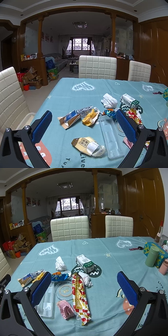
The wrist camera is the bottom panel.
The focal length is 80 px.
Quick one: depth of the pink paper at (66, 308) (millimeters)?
171 mm

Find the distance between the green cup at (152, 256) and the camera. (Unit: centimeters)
31.8 cm

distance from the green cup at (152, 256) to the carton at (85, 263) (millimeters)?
371 mm

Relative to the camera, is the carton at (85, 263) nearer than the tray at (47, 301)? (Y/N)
N

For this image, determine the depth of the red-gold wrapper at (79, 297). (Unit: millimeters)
242 mm

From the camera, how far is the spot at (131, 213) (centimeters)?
155.2 cm

